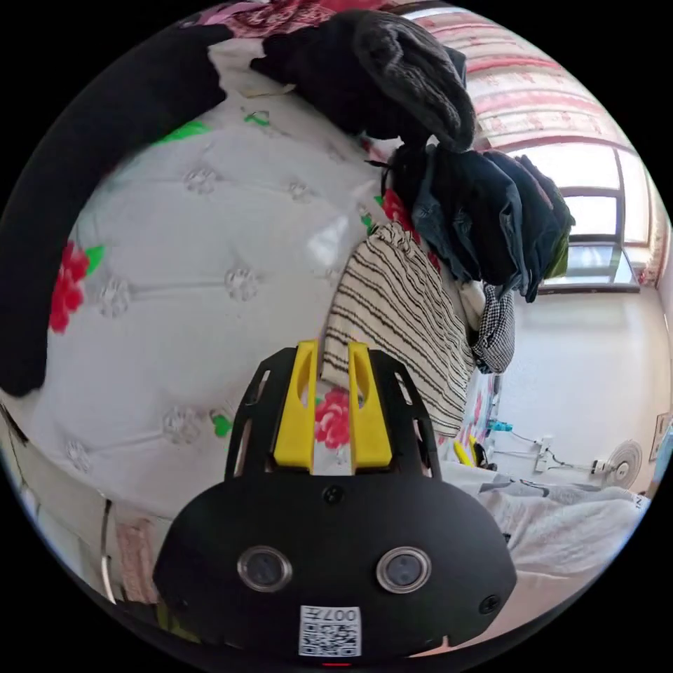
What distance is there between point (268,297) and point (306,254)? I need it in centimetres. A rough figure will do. 7 cm
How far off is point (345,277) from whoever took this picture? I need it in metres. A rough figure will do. 0.25 m
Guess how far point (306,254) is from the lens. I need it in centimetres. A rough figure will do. 21 cm
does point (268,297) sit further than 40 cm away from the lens no
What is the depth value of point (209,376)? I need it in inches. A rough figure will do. 6 in
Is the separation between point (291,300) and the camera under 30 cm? yes
